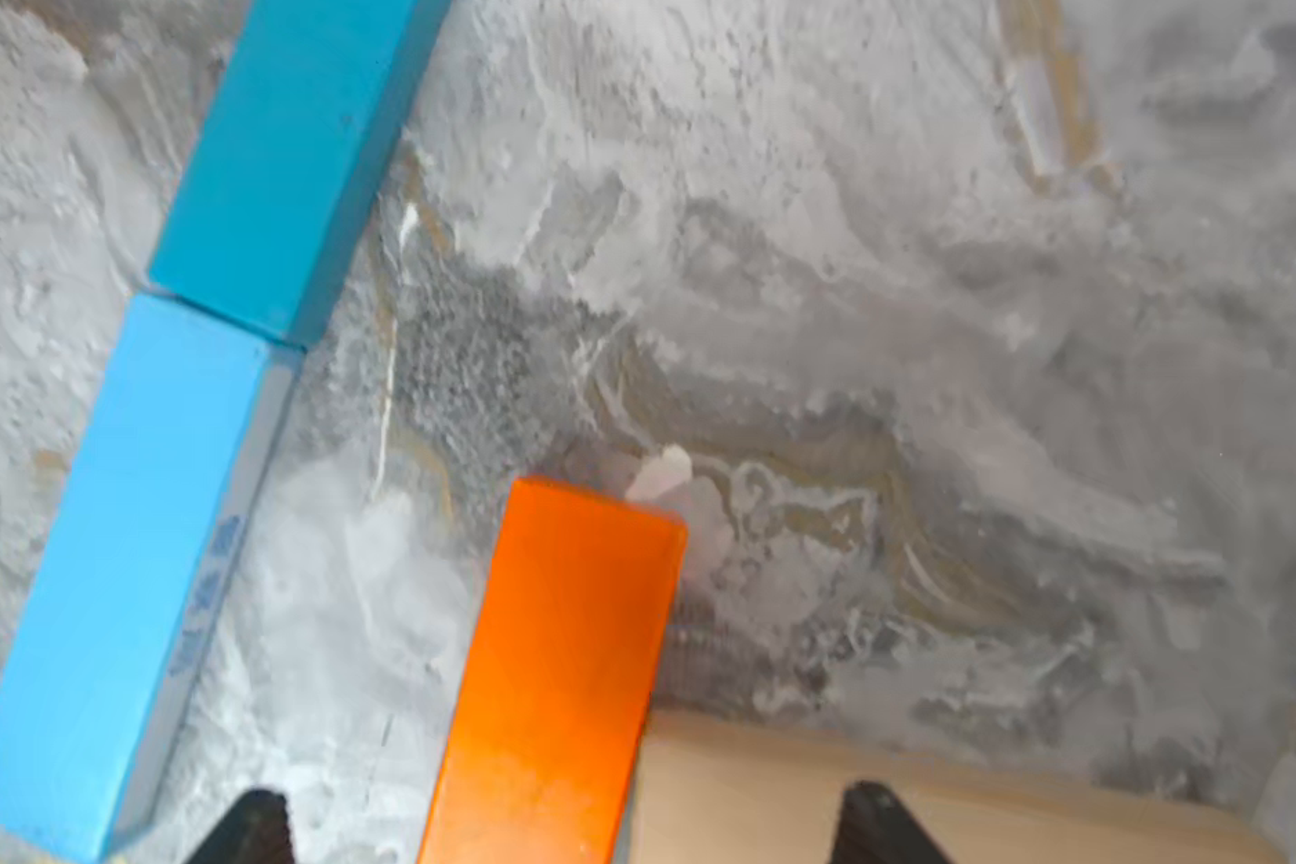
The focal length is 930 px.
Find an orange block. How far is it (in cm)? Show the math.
Location: (564, 657)
Opposite edges: (434, 792), (616, 835)
Size in pixels = sqrt((616 - 434)^2 + (835 - 792)^2) = 187 px
True size: about 2.8 cm
Depth = focal length * true size / size in pixels = 930 * 2.8 / 187 = 13.9 cm
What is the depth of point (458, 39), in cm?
17.7
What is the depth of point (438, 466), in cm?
16.8
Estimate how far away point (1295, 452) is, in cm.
14.7
